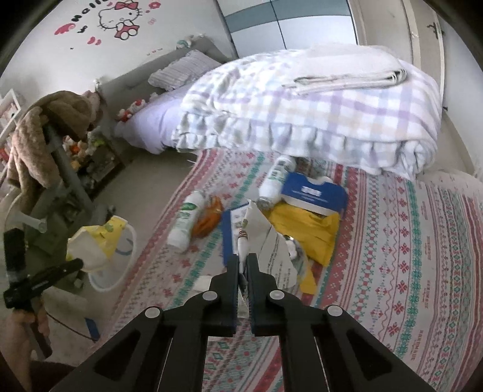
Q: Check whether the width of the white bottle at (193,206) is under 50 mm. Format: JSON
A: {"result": true}
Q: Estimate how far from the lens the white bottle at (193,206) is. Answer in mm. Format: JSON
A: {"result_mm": 298}
